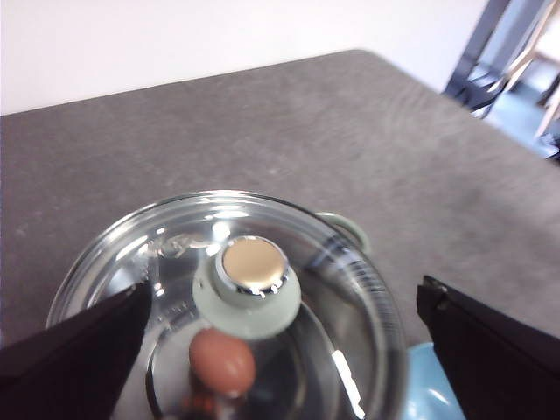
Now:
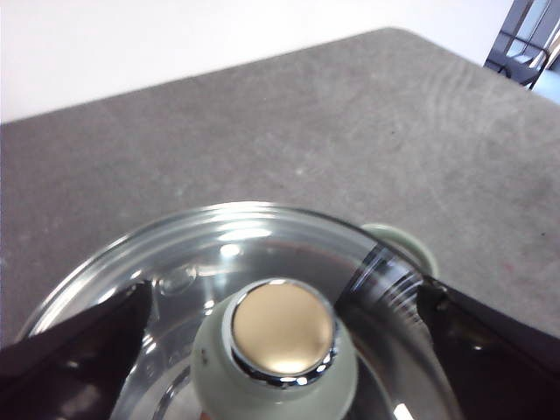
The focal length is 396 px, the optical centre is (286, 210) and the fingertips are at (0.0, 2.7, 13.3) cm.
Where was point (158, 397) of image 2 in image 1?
[157, 332]
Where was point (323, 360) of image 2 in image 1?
[277, 283]
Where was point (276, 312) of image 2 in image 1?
[249, 254]
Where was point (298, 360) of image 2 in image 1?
[262, 281]
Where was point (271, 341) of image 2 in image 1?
[246, 270]
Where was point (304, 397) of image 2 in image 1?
[263, 308]
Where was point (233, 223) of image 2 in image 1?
[220, 205]
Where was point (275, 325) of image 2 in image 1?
[249, 261]
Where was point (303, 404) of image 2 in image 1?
[263, 313]
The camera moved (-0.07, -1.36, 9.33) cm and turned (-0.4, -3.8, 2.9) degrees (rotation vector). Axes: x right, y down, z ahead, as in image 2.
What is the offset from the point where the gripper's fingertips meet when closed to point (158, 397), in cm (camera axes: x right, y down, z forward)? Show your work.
Match in image 1: (157, 332)
Lens distortion: small
Corrected for the turn = (157, 332) rotated by (0.4, 3.8, -2.9) degrees = (192, 332)
Shift in y = 332 - 397 = -65 px
Pixels from centre = 332 - 210 = 122 px
Depth = (focal length · move down - pixels from centre · move ahead) / shift = (396 · (-1.36) - 122 · 9.33) / (-65) = (-538.56 - 1138.26) / (-65) = -1676.82 / (-65) = 25.8 cm
Right of the camera = (x - centre x) · depth / focal length = (158 - 286) · 25.8 / 396 = -8.3 cm
Down from the camera = (y - centre y) · depth / focal length = (397 - 210) · 25.8 / 396 = 12.2 cm
From the fingertips = (right, down, depth) - fingertips = (-8.3, 12.2, 25.8) - (0.0, 2.7, 13.3) = (-8.3, 9.5, 12.5) cm
Would the fingertips close on that exact spot? no
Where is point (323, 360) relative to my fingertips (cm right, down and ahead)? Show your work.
Match in image 1: (277, 283)
Lens distortion: small
Corrected for the turn = (277, 283) rotated by (0.4, 3.8, -2.9) degrees = (307, 280)
Shift in y = 280 - 360 = -80 px
Pixels from centre = 280 - 210 = 70 px
Depth = (focal length · move down - pixels from centre · move ahead) / shift = (396 · (-1.36) - 70 · 9.33) / (-80) = (-538.56 - 653.1) / (-80) = -1191.66 / (-80) = 14.9 cm
Right of the camera = (x - centre x) · depth / focal length = (323 - 286) · 14.9 / 396 = 1.4 cm
Down from the camera = (y - centre y) · depth / focal length = (360 - 210) · 14.9 / 396 = 5.6 cm
From the fingertips = (right, down, depth) - fingertips = (1.4, 5.6, 14.9) - (0.0, 2.7, 13.3) = (1.4, 2.9, 1.6) cm
Would the fingertips close on that exact spot? no
